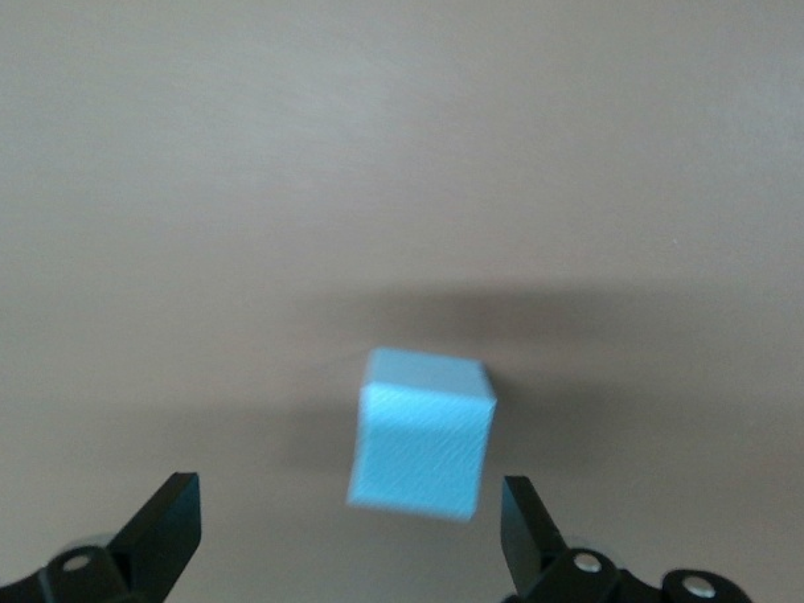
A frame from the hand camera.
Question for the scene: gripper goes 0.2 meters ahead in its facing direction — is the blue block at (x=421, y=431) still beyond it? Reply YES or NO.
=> NO
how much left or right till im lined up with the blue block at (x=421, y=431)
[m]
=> right: 0.027
